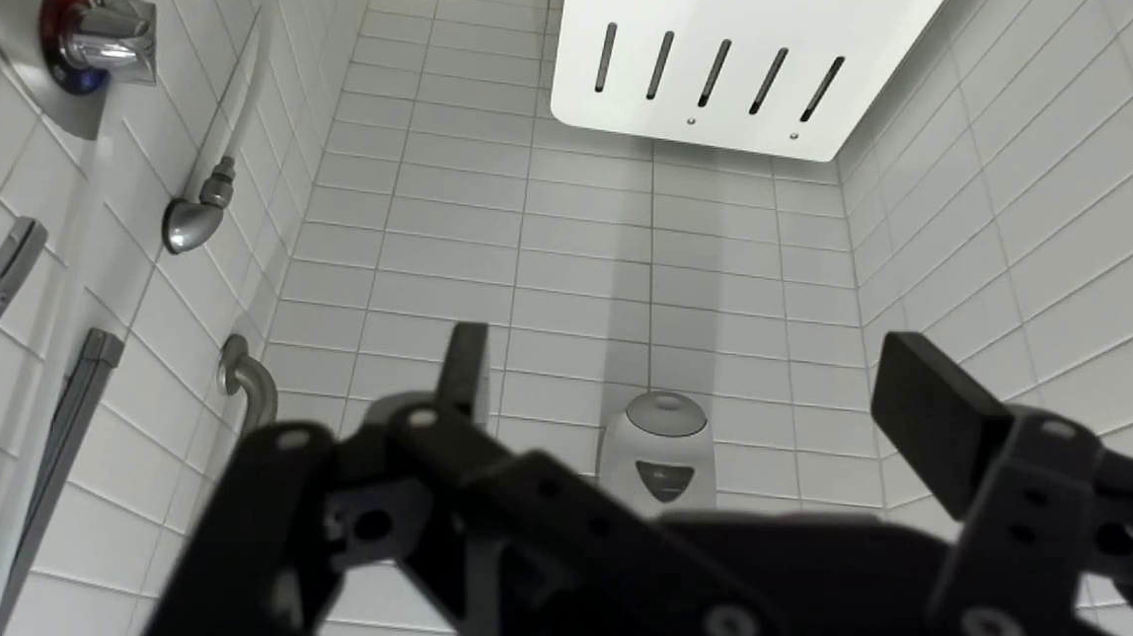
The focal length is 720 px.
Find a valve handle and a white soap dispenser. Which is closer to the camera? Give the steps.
Valve handle: pixel (110, 39), depth ≈ 56.6 cm
White soap dispenser: pixel (664, 447), depth ≈ 91.5 cm
Comparison: 56.6 < 91.5
Answer: valve handle
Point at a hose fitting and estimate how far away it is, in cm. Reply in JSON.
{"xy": [198, 211], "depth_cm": 80.1}
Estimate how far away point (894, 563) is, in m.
0.089
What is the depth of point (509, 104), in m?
1.421
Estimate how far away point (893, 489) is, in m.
1.006
